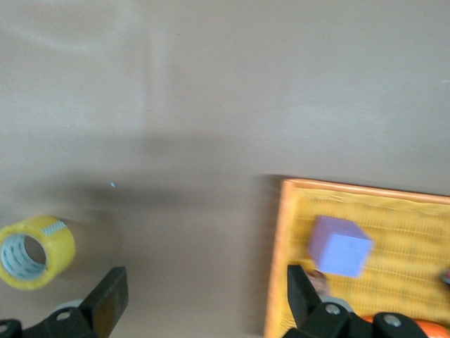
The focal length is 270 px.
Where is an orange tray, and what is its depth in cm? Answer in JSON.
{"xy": [281, 253], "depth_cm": 37.1}
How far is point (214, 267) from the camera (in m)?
0.460
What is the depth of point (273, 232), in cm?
44.5
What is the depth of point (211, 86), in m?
0.424
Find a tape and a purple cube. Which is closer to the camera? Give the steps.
Tape: pixel (49, 243), depth ≈ 42.6 cm
Purple cube: pixel (340, 246), depth ≈ 37.3 cm
Compare the depths: 37.3 < 42.6
Answer: purple cube
